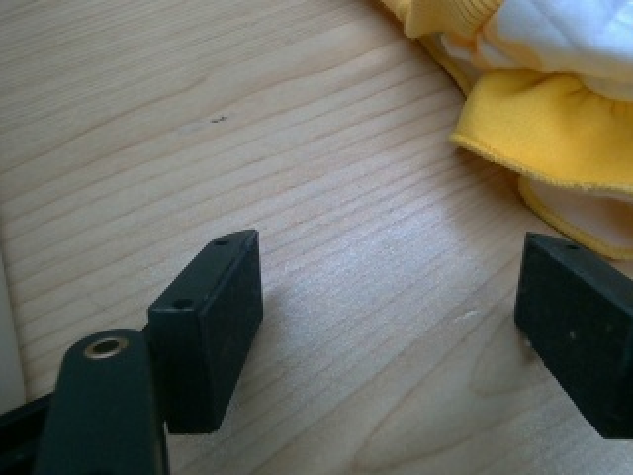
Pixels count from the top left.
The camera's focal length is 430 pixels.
**Question:** Is the surface at [515, 361] in excess of 5 cm from the lens? Write 1 for yes and 0 for no.
**Answer:** 1

**Question:** camera to the surface at [422, 187] distance pls
In centimetres, please. Just the number.
**Answer:** 12.4

**Question:** How far into the scene is the surface at [546, 248], counting from the camera, in centimetres? Just the number.
**Answer:** 8.1

**Question:** What depth would a depth sensor at the camera report for the surface at [68, 289], in centimetres? Just the number.
**Answer:** 11.5

**Question:** Of the two, the surface at [519, 430] and the surface at [432, 248], which is closest to the camera?
**Answer:** surface at [519, 430]

**Question:** Let me know the depth of the surface at [20, 414]. In centimetres, please. Just the number.
**Answer:** 6.2

